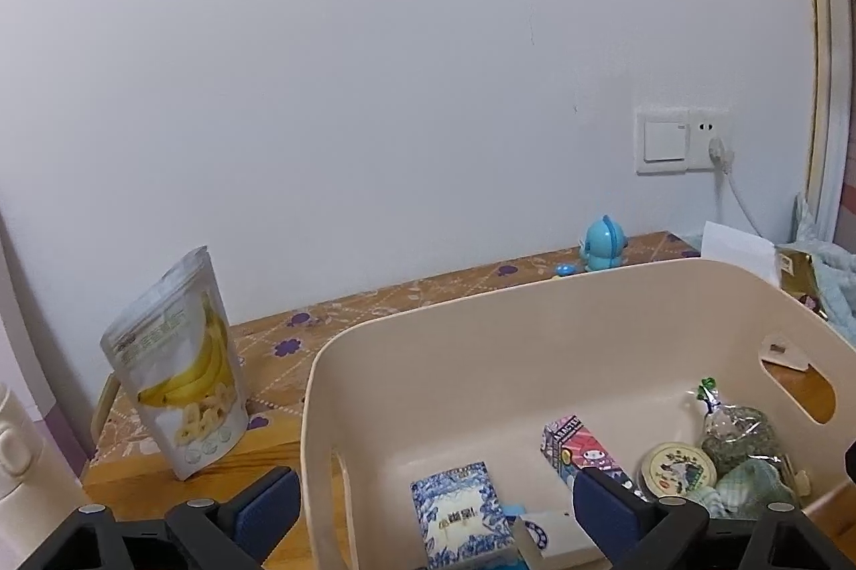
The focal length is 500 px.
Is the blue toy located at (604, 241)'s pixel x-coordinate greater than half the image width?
yes
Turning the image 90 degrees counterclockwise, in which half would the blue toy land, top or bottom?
top
